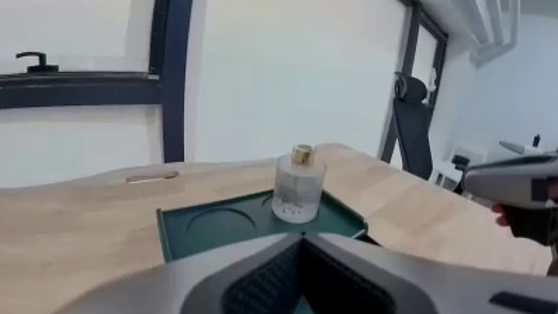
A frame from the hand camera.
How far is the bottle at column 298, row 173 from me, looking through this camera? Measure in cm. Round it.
25 cm
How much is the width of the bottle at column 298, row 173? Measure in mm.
57 mm
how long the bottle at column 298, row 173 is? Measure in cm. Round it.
10 cm
